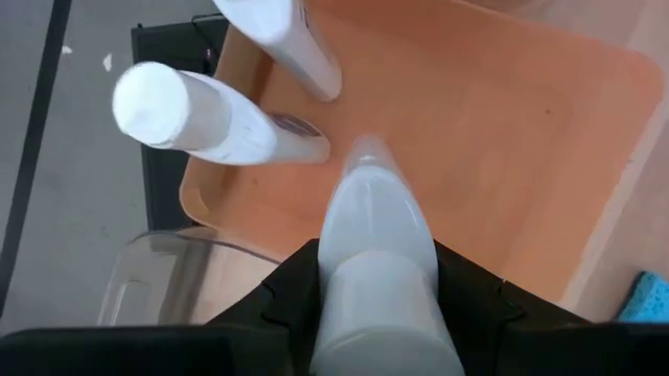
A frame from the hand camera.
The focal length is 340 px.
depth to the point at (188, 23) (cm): 64
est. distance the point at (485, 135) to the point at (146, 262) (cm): 32
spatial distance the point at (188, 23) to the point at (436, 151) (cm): 59
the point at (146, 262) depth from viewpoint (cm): 32
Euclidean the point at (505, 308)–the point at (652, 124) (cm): 28
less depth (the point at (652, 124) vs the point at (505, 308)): point at (505, 308)
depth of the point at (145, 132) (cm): 11
